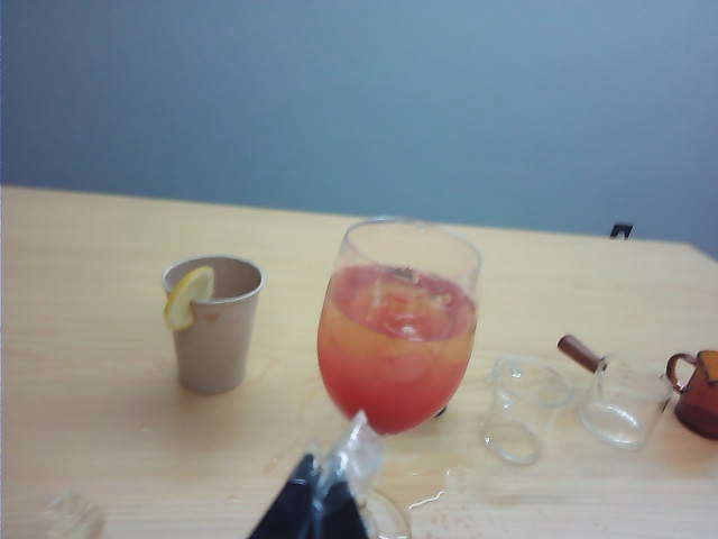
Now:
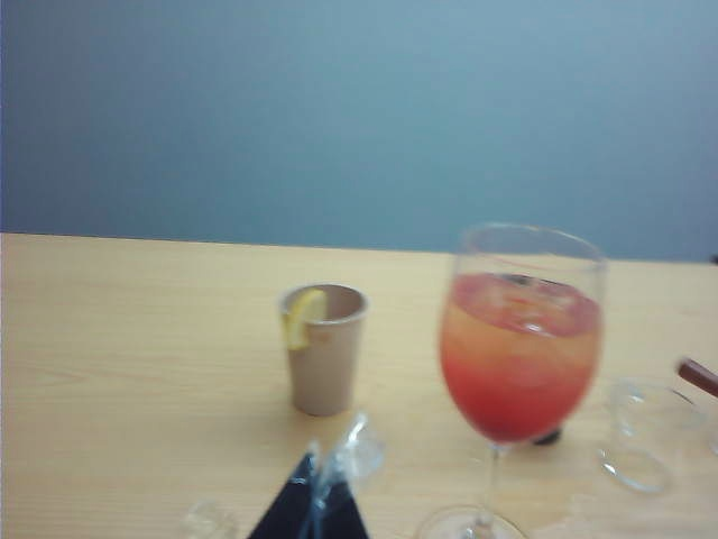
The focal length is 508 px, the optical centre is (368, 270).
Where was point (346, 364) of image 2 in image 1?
[236, 342]
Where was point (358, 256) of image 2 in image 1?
[264, 219]
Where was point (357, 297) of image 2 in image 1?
[252, 271]
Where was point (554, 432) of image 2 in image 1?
[440, 407]
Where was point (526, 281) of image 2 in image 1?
[410, 274]
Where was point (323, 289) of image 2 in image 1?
[213, 264]
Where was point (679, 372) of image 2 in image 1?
[558, 345]
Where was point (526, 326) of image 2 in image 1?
[401, 328]
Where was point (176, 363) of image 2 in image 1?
[49, 336]
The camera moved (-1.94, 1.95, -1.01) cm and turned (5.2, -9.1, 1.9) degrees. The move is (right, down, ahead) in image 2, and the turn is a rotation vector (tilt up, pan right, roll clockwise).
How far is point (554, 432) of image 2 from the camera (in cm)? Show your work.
Match in image 1: (440, 407)
Lens distortion: small
Without the rotation = (440, 407) rotated by (-5.2, 9.1, -1.9) degrees = (534, 460)
Parallax in y = 460 − 432 = 28 px
Pixels from centre = 460 − 270 = 190 px
Depth = (focal length × move down − pixels from centre × move ahead) / parallax = (508 × 1.95 − 190 × (-1.01)) / 28 = (990.6 − (-191.9)) / 28 = 1182.5 / 28 = 42.2 cm
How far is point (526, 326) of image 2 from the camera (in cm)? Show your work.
Match in image 1: (401, 328)
Lens distortion: small
Without the rotation = (401, 328) rotated by (-5.2, 9.1, -1.9) degrees = (488, 375)
Parallax in y = 375 − 326 = 49 px
Pixels from centre = 375 − 270 = 105 px
Depth = (focal length × move down − pixels from centre × move ahead) / parallax = (508 × 1.95 − 105 × (-1.01)) / 49 = (990.6 − (-106.05)) / 49 = 1096.65 / 49 = 22.4 cm
